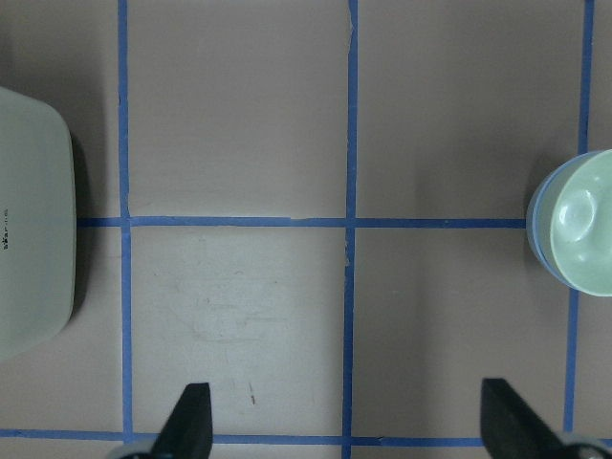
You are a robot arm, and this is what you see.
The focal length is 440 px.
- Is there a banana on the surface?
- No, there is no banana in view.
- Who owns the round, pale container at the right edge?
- The photo can't tell me who owns it.
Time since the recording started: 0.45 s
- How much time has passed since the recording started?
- 0.45 s have passed since the recording started.
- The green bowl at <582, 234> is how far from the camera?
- Around 454 mm.
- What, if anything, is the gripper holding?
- The gripper isn't holding anything.
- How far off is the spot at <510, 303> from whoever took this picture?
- 475 mm from the camera.
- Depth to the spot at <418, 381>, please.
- It's about 481 mm away.
